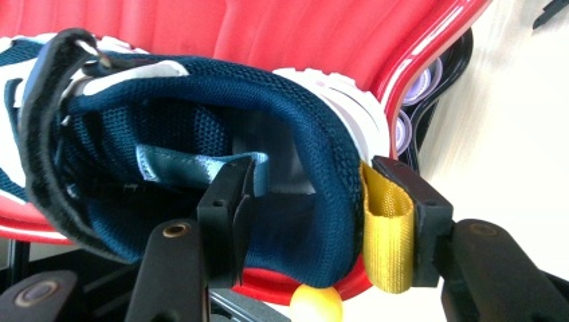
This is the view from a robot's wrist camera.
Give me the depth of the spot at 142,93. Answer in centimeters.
Somewhere near 10.4 cm.

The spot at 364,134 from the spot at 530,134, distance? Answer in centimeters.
It's about 36.9 cm.

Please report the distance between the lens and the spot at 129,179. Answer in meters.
I'd say 0.109 m.

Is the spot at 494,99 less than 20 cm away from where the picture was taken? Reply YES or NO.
NO

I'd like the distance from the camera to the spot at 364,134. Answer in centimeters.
15.3 cm, roughly.

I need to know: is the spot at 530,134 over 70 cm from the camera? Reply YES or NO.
NO

